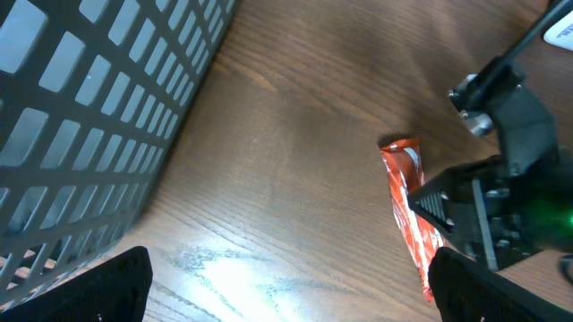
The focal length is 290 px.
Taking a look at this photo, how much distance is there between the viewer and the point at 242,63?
34.6 cm

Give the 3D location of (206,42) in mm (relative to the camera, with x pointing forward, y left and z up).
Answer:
(278, 79, 115)

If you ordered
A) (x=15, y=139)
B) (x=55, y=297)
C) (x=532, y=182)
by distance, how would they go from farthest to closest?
(x=532, y=182) → (x=15, y=139) → (x=55, y=297)

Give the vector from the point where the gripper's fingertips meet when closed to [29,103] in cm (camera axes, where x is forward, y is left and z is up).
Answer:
(2.2, 10.5, 5.8)

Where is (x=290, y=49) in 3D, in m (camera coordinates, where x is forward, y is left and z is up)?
(0.349, -0.002, 0.135)

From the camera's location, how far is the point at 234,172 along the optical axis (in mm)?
333

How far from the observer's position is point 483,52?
35.3 centimetres

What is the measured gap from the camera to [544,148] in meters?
0.185

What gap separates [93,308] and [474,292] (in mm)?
94

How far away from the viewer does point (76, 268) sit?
0.713 feet

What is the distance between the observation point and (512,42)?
1.165ft

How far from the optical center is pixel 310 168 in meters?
0.336

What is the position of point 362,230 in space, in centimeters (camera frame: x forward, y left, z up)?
(33.0, -8.3, -7.8)

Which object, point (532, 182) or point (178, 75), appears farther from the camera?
point (178, 75)

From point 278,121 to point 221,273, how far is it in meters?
0.183

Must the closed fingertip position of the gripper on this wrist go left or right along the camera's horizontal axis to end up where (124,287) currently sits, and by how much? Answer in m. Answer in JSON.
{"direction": "left", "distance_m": 0.046}

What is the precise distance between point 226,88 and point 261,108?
49 mm

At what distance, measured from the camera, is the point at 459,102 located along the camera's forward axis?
212 millimetres

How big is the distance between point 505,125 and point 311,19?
251mm

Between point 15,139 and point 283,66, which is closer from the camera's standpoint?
point 15,139

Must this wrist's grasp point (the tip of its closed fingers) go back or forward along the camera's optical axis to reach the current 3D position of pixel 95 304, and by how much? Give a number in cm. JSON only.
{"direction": "back", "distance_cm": 2.4}

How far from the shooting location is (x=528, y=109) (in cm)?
18.8

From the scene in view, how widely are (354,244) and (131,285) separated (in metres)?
0.278

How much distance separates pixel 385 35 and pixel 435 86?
0.284 ft

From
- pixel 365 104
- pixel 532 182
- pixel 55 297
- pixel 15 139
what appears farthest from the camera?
pixel 365 104

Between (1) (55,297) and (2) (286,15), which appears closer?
(1) (55,297)

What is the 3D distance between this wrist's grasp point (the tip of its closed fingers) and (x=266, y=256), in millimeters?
242
